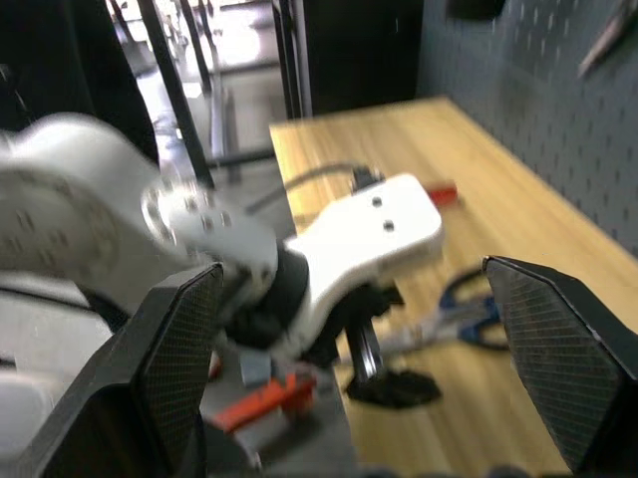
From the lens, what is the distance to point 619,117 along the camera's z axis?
1.059ft

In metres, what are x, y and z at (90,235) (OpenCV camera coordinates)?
(-0.087, -0.002, 0.153)

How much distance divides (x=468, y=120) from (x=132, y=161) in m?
0.496

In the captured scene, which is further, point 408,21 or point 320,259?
point 408,21

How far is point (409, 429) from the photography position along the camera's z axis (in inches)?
10.12

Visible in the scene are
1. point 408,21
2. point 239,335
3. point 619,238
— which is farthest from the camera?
point 408,21

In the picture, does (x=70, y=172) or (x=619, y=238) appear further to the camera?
(x=619, y=238)

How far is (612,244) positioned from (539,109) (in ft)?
0.515

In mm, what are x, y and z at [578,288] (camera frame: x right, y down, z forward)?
(52, 9, 76)

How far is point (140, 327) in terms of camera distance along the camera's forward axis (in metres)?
0.071

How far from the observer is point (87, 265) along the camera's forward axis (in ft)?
0.523

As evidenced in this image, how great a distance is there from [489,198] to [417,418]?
0.838ft

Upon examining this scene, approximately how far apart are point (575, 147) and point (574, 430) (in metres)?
0.387

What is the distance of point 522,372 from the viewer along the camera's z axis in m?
0.088

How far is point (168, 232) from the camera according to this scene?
0.161 m

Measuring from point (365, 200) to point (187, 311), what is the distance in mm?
142

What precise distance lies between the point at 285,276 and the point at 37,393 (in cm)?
20.2

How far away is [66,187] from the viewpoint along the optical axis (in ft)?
0.465

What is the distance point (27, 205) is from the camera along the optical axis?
0.143 m

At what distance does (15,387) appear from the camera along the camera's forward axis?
0.837 feet

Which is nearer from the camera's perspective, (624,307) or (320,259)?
(320,259)

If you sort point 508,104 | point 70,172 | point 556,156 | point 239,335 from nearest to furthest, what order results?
point 70,172
point 239,335
point 556,156
point 508,104

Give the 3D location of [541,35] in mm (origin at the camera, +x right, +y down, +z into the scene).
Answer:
(226, -204, 386)
